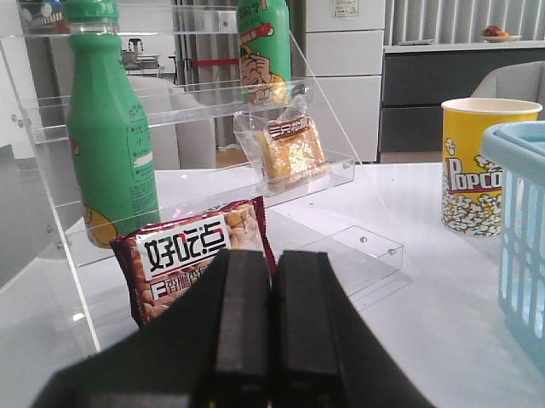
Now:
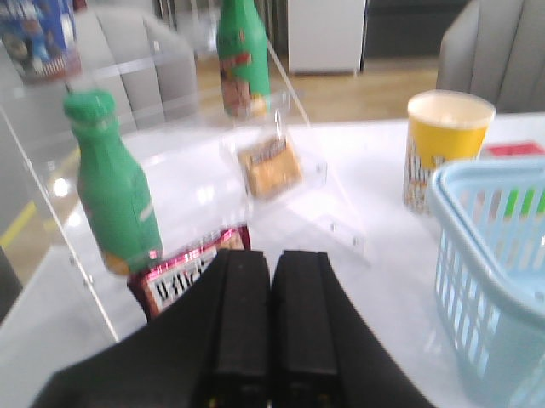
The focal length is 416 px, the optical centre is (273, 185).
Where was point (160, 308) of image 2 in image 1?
[148, 277]
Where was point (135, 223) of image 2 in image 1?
[129, 167]
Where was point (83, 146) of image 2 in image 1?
[78, 57]
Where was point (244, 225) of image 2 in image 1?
[260, 198]
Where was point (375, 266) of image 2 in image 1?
[418, 279]
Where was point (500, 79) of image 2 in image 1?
hidden
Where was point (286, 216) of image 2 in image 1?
[307, 234]
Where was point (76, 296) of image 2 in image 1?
[50, 301]
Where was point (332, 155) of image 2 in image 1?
[356, 186]
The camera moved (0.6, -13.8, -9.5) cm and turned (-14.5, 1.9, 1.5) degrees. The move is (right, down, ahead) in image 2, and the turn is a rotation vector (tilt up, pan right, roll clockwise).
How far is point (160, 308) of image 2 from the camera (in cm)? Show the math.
In image 1: (148, 277)
Lens distortion: small
With the camera's turn undone = (148, 277) rotated by (14.5, -1.9, -1.5) degrees = (137, 174)
Shift in y = 174 - 308 = -134 px
Pixels from centre = 174 - 185 = -11 px
Depth = (focal length · move down - pixels from centre · move ahead) / shift = (416 · (-13.8) - (-11) · (-9.5)) / (-134) = (-5740.8 - 104.5) / (-134) = -5845.3 / (-134) = 43.6 cm
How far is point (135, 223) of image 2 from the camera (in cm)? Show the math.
In image 1: (129, 167)
Lens distortion: small
With the camera's turn undone = (129, 167) rotated by (14.5, -1.9, -1.5) degrees = (105, 61)
Shift in y = 61 - 223 = -162 px
Pixels from centre = 61 - 185 = -124 px
Depth = (focal length · move down - pixels from centre · move ahead) / shift = (416 · (-13.8) - (-124) · (-9.5)) / (-162) = (-5740.8 - 1178) / (-162) = -6918.8 / (-162) = 42.7 cm
